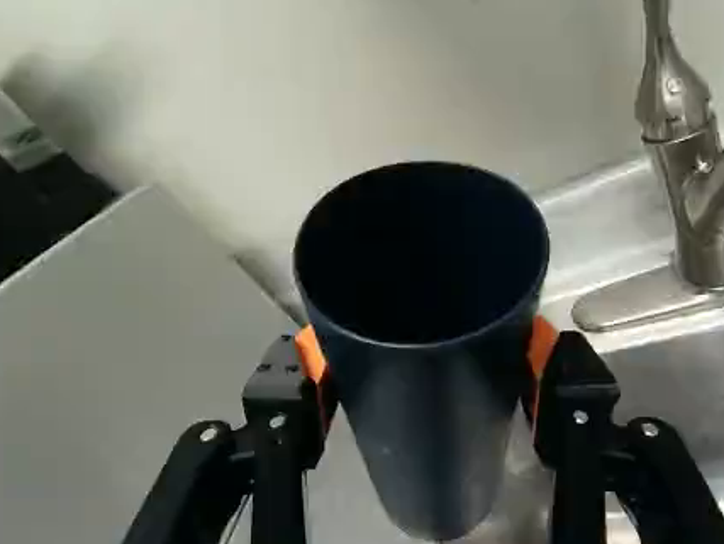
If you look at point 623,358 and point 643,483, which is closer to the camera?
point 643,483

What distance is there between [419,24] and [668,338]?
0.360 meters

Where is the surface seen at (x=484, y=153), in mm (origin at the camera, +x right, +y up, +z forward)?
(133, 130, 419)

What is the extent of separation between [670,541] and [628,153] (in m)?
0.391

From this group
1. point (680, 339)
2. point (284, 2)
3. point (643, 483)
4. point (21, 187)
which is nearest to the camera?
point (643, 483)

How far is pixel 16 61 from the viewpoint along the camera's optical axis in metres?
0.514

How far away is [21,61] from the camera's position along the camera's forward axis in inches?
20.16

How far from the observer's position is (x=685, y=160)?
0.823 ft

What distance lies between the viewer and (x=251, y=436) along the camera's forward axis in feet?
0.434

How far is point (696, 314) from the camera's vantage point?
0.307 meters

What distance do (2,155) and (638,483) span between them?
0.550 metres

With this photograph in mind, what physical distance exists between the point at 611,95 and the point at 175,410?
1.694 feet

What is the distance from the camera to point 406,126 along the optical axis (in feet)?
1.399

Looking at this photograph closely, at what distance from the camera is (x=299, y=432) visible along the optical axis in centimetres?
13.1

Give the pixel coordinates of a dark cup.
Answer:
(441, 407)

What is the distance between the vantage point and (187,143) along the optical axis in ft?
1.710

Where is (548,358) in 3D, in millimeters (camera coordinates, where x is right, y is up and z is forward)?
(65, -30, 135)

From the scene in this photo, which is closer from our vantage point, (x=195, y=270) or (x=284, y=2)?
(x=284, y=2)
